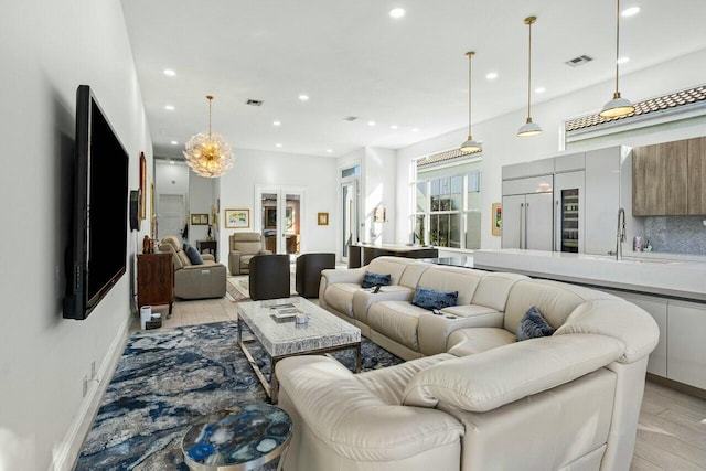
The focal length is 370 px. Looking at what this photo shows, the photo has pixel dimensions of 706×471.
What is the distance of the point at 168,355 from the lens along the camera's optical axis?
11.6ft

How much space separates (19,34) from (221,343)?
3117 millimetres

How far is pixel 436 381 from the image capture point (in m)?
1.22

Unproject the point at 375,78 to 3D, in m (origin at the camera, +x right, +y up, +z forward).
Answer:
(0.32, 2.21, 5.29)

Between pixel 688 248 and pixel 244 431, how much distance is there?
545cm

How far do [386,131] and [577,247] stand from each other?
4603 millimetres

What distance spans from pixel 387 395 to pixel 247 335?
277 centimetres

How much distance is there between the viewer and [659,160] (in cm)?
442

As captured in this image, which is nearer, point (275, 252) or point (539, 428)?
point (539, 428)

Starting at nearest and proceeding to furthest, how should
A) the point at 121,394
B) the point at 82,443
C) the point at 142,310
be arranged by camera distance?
the point at 82,443
the point at 121,394
the point at 142,310

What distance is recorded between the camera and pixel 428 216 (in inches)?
361

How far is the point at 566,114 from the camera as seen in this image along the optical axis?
5848mm

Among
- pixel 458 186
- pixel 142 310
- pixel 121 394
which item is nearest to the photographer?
pixel 121 394

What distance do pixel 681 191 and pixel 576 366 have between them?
164 inches

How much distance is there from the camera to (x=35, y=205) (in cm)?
151

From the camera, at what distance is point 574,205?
16.9 feet

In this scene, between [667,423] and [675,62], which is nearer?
[667,423]

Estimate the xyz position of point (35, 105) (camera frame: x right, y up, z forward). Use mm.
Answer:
(-1282, 526, 1513)

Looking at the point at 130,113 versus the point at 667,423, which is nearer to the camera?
the point at 667,423

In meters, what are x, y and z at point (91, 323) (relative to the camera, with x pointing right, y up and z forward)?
(-1.78, -0.60, 2.55)

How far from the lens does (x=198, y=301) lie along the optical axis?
19.6ft

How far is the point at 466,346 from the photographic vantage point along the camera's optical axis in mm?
2449

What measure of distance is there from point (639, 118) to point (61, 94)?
624 centimetres
